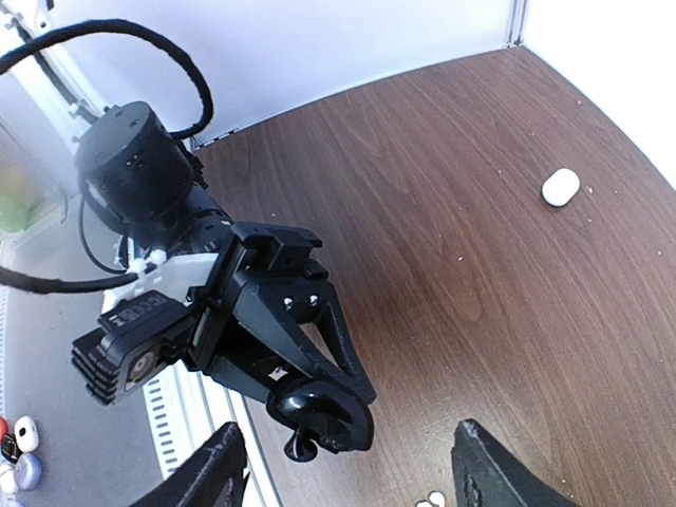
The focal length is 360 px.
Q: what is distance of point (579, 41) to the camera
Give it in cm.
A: Somewhere near 49.6 cm.
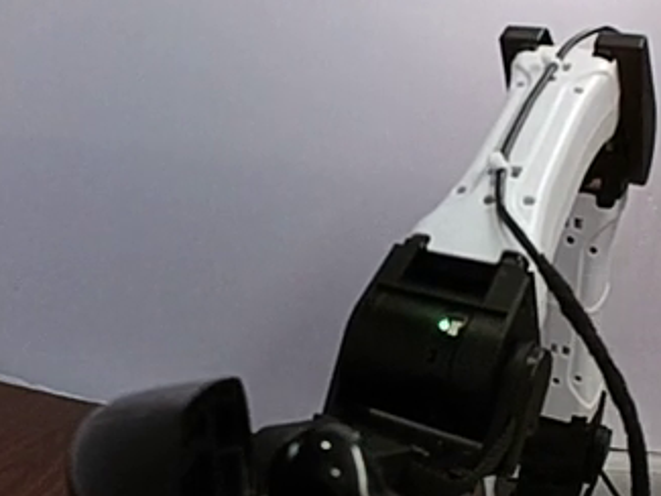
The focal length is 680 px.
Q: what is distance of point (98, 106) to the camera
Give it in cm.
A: Somewhere near 81.4 cm.
